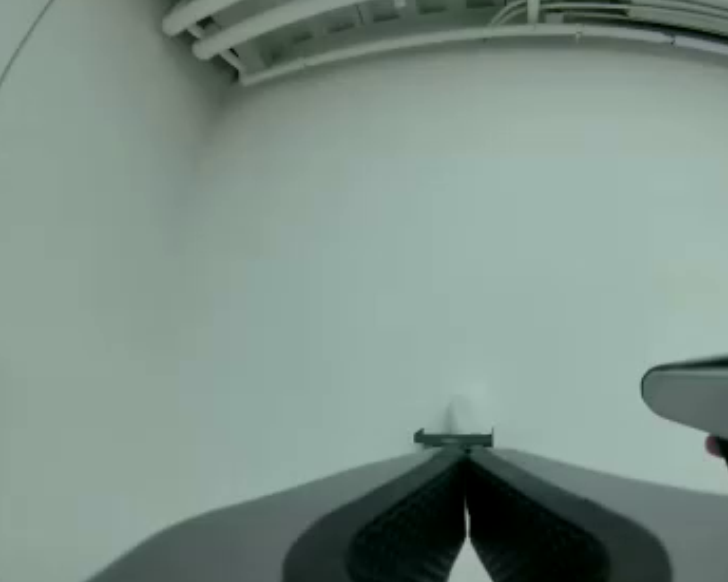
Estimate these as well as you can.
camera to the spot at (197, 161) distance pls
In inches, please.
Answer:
Looks like 57.2 in.
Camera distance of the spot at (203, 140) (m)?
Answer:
I'd estimate 1.485 m.
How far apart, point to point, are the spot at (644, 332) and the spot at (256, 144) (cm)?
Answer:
Estimated: 159.7 cm.
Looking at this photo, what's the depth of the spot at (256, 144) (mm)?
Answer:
The depth is 1361 mm.
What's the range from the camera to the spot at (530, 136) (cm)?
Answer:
About 88.7 cm from the camera.
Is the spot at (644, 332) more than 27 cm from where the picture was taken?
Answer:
Yes.
